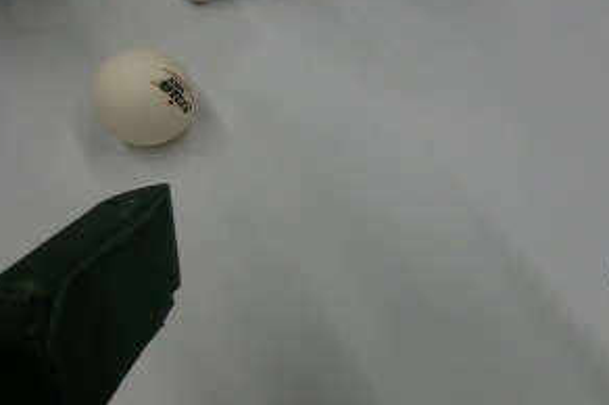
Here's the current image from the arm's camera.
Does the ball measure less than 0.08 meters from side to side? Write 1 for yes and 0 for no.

1

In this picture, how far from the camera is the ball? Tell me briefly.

The ball appears at a camera distance of 0.172 meters.

